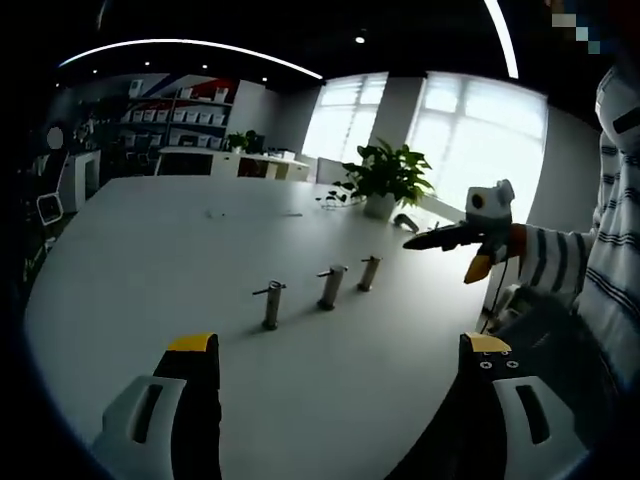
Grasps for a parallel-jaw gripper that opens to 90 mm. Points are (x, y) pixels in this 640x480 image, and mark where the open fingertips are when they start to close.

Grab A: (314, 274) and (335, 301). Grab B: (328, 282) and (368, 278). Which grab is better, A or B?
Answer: A

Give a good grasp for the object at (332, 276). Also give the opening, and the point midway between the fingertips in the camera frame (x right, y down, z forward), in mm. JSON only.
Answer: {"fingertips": [[313, 281], [347, 295]], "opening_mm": 50, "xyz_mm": [-6, 59, 284]}

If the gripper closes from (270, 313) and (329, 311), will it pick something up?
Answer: No

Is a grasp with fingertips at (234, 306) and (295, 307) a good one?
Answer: Yes

